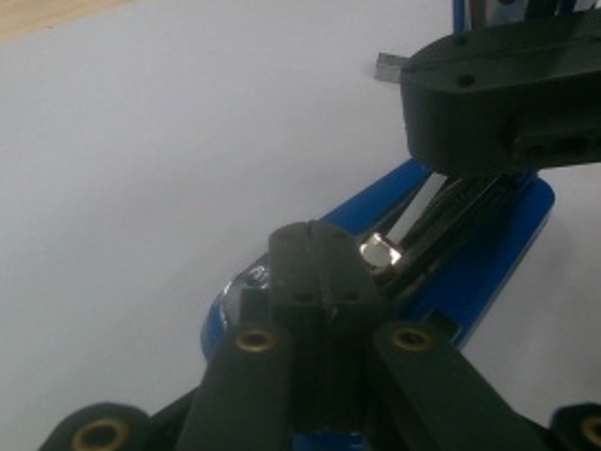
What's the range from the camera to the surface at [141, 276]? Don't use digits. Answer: Fifteen centimetres
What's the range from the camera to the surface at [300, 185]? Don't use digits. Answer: Eighteen centimetres
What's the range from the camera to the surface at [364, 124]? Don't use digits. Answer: Twenty-one centimetres
